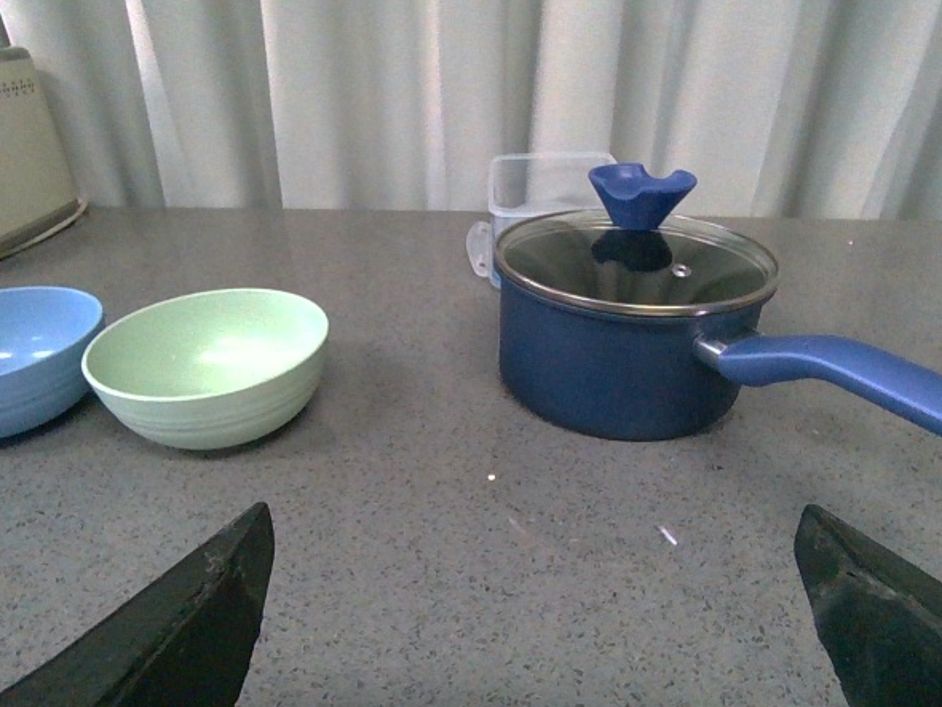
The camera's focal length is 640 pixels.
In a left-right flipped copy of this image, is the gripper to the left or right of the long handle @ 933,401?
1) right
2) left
1)
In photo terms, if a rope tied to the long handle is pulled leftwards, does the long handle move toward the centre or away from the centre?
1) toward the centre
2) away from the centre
1)
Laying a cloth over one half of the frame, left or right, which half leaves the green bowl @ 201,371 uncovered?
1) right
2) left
1)
